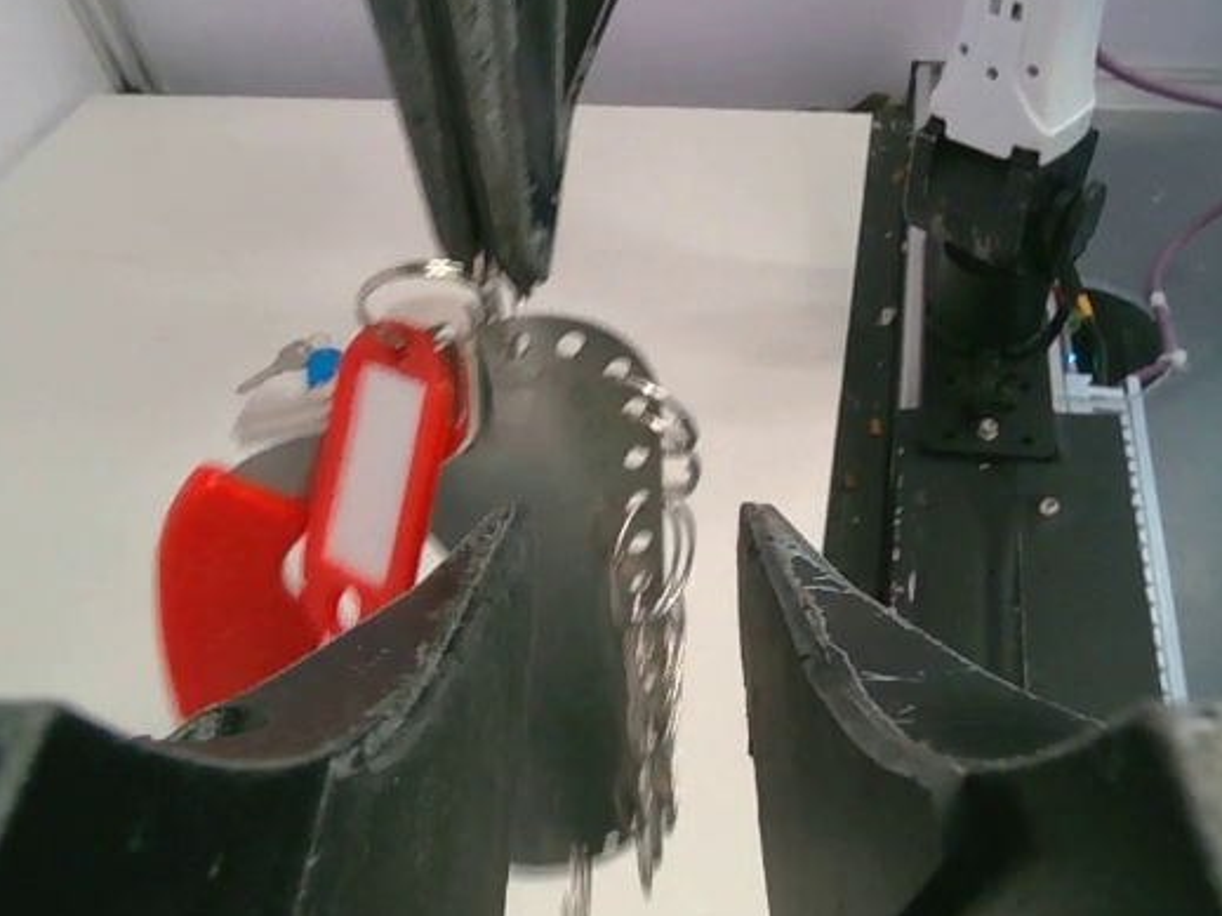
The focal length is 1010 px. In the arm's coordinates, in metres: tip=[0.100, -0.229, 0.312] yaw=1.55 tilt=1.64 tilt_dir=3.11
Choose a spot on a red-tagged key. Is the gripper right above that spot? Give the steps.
Red-tagged key: at (387, 441)
Going straight down, the gripper lands at: (649, 604)
Gap right in the image: about -0.034 m
Gap up in the image: about 0.004 m
Image right, in the arm's axes = (cos(yaw), sin(yaw)) = (cos(1.55), sin(1.55)) = (0.021, 1.000)
Image up, in the arm's axes = (-sin(yaw), cos(yaw)) = (-1.000, 0.021)
Move = gap right * image right + gap up * image up = -0.034 * (0.021, 1.000) + 0.004 * (-1.000, 0.021) = (-0.005, -0.034) m
New position = tip + move = (0.100, -0.229) + (-0.005, -0.034) = (0.095, -0.263) m
Length of the move = sqrt((-0.005)^2 + (-0.034)^2) = 0.034 m
Lined up (within 0.02 m)? 0.034 >= 0.02, so no
